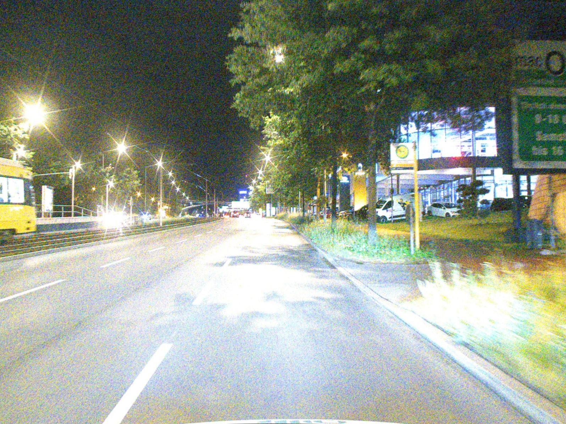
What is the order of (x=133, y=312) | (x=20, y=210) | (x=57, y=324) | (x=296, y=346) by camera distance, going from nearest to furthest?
(x=296, y=346) < (x=57, y=324) < (x=133, y=312) < (x=20, y=210)

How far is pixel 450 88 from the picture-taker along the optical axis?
18.1 metres

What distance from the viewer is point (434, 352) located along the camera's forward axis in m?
6.53

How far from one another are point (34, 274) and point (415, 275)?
9.12 meters

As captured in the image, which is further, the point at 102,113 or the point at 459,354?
the point at 102,113

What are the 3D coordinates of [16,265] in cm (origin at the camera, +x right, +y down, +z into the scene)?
(-725, 140, 1538)

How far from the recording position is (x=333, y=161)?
3299cm

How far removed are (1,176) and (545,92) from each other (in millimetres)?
22625

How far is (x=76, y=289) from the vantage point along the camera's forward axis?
36.4 ft

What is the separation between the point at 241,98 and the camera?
2072cm

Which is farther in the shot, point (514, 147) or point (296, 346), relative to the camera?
point (514, 147)

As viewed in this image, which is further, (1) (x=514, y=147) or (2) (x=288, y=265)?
(1) (x=514, y=147)

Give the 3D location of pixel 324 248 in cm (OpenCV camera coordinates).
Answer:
(163, 137, 2228)

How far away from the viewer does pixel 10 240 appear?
84.9 ft

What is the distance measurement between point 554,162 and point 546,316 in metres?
17.4

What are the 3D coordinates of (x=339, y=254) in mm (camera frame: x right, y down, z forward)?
(1891, 1359, 19322)

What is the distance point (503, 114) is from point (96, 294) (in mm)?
13629

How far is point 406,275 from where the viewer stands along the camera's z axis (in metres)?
13.8

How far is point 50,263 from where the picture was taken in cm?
1609

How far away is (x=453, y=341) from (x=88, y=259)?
1395 centimetres

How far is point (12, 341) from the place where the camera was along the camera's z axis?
678 centimetres

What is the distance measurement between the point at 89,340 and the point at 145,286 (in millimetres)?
4944

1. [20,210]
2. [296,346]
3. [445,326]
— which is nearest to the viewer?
[296,346]
